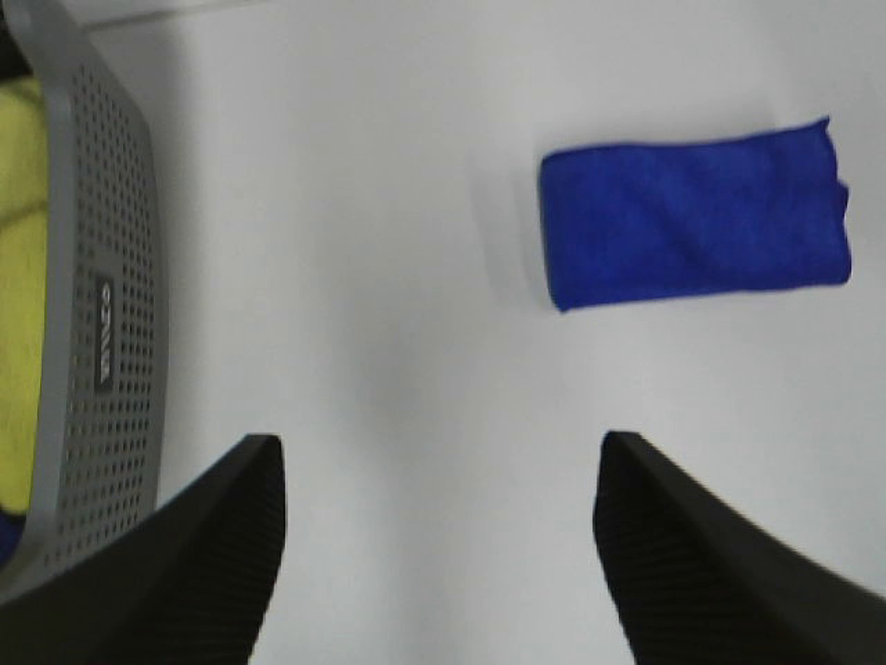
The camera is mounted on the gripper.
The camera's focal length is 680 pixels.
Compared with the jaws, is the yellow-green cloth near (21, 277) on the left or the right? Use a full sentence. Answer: Relative to the gripper, the yellow-green cloth near (21, 277) is on the left.
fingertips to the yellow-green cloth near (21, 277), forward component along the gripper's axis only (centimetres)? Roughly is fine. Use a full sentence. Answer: The approach depth from the fingertips to the yellow-green cloth near (21, 277) is about 19 centimetres.
